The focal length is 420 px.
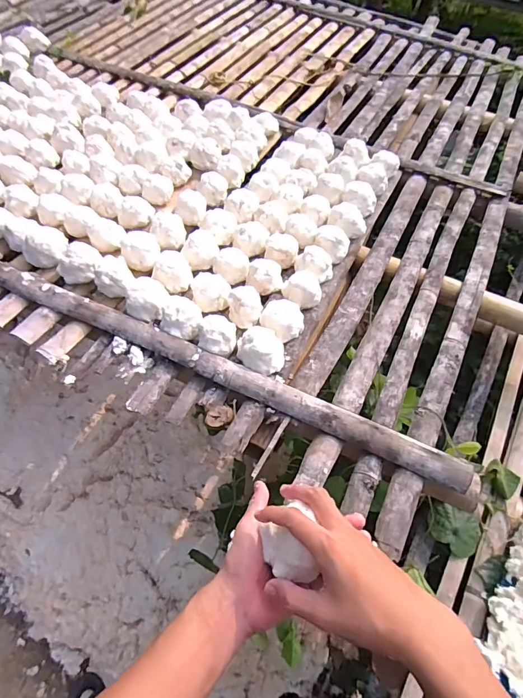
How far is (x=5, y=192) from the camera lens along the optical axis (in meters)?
0.885

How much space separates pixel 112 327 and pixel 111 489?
65.8 cm

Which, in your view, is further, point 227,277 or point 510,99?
point 510,99

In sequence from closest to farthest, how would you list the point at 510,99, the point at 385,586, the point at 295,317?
1. the point at 385,586
2. the point at 295,317
3. the point at 510,99

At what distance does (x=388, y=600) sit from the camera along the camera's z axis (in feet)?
1.078

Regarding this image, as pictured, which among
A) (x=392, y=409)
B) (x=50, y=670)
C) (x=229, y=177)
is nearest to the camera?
(x=392, y=409)

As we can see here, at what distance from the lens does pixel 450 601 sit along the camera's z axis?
0.684 m

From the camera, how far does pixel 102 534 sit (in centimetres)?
113.9

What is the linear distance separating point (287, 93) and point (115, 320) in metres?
0.972

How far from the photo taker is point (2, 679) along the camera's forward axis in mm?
1075

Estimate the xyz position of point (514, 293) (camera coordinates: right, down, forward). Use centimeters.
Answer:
(60.5, -13.2, 99.7)

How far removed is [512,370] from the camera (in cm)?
89.6

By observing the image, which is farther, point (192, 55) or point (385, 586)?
point (192, 55)

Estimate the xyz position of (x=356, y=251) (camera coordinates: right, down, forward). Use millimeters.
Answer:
(207, -210, 904)

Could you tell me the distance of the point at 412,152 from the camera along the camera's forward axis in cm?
112.7

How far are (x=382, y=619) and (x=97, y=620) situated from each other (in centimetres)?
102.8

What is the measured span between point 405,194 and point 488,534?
0.754 metres

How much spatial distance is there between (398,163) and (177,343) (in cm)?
73.5

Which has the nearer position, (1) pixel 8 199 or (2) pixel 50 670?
(1) pixel 8 199

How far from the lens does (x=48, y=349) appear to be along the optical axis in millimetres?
720

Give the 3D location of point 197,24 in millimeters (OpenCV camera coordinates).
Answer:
(-233, -1188, 1528)

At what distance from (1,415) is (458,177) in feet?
4.940

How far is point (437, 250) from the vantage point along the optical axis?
90.5 centimetres
